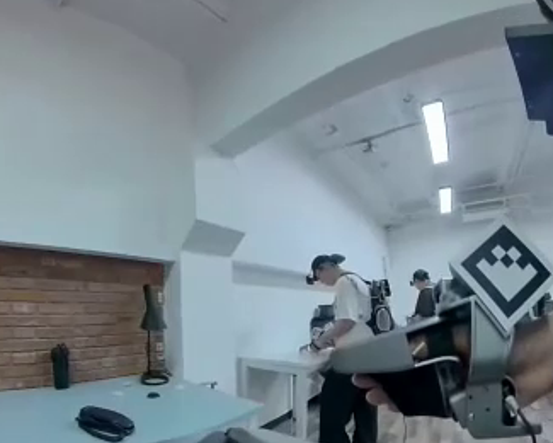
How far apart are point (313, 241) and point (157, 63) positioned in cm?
223.7

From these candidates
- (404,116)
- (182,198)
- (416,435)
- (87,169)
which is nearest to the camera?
(87,169)

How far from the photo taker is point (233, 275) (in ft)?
6.45

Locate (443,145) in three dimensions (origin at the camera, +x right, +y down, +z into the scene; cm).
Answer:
(195.3, -96.5, 296.8)

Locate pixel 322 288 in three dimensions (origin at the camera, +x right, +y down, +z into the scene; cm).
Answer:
(59.6, 82.1, 318.6)

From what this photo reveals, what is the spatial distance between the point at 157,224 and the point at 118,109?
2.457 ft

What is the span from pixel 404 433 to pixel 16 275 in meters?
2.96

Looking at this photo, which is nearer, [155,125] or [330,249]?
[155,125]

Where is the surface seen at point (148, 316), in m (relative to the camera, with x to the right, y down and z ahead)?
(-0.628, 0.447, 1.098)

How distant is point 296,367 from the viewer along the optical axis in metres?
1.47

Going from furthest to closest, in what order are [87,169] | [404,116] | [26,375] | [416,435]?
[404,116] → [416,435] → [87,169] → [26,375]

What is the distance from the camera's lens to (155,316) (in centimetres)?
111.3

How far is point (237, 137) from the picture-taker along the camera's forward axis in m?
1.62

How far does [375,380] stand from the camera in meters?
0.20

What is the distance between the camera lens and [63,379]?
0.73 metres

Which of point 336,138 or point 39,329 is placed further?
point 336,138

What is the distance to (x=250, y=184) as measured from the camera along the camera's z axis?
89.60 inches

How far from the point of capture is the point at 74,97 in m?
1.16

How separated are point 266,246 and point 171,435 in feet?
5.68

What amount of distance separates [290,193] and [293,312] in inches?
48.76

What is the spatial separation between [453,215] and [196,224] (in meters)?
5.90

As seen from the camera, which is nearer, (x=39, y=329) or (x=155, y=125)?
(x=39, y=329)

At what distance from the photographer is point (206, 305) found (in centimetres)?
141.2
